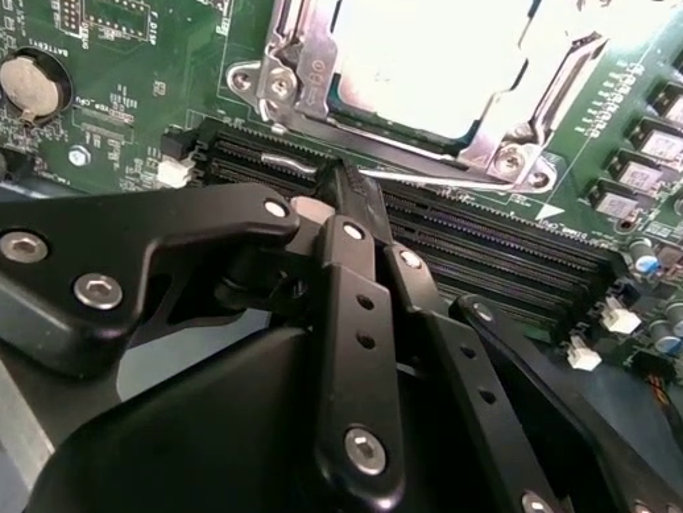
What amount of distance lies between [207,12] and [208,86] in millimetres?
22

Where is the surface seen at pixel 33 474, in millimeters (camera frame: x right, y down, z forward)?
(-39, 27, 64)

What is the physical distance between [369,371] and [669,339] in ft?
0.49

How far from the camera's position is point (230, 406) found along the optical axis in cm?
7.1

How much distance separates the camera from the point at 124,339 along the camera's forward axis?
7.1 cm

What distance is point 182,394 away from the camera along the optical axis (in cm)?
6.9

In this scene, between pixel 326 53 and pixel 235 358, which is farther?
pixel 326 53

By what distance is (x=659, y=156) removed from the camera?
14.5 centimetres

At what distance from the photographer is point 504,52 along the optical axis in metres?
0.13

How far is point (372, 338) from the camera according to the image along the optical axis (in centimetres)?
8.8

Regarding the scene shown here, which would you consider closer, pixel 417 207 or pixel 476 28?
pixel 476 28

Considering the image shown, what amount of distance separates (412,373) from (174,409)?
4.7cm

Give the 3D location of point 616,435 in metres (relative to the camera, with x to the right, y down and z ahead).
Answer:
(0.051, 0.033, 0.101)

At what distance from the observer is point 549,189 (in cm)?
16.2

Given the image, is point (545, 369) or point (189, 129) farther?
point (189, 129)

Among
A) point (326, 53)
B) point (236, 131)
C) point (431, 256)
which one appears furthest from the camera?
point (431, 256)

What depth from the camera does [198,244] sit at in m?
0.09

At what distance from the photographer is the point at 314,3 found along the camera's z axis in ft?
0.43

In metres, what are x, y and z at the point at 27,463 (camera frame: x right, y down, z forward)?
(-0.040, 0.026, 0.065)

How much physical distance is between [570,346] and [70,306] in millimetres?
166

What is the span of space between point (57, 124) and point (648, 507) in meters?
0.19

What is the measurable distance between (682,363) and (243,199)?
18.1cm

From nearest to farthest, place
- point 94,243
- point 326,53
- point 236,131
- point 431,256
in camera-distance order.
point 94,243 → point 326,53 → point 236,131 → point 431,256
